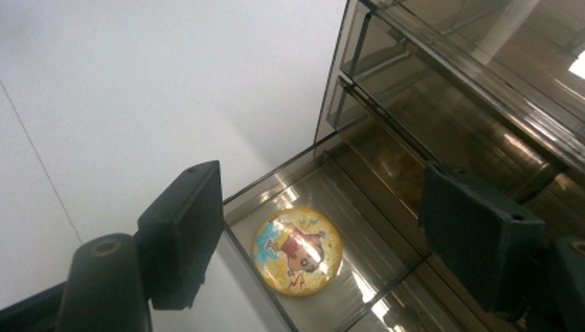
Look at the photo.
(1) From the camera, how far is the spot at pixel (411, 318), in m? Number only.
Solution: 0.144
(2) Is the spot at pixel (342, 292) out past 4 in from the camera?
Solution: yes
